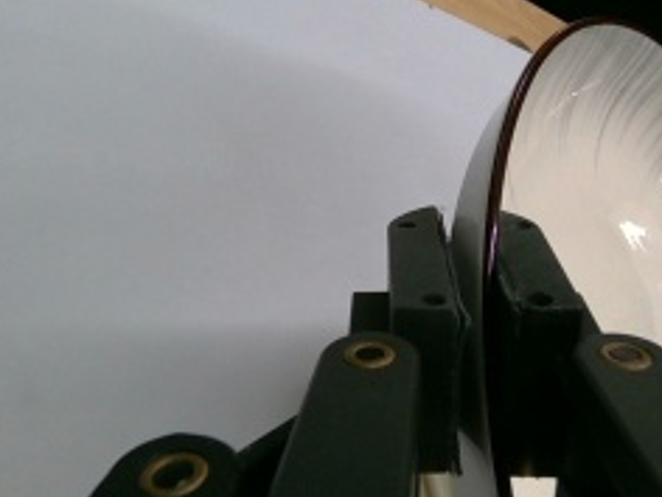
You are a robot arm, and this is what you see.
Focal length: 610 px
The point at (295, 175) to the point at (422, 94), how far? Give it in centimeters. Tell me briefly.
Looks like 11.7 cm.

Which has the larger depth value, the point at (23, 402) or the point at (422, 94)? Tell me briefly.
The point at (422, 94) is farther.

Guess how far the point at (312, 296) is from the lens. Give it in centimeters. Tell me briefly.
Its depth is about 22.6 cm.

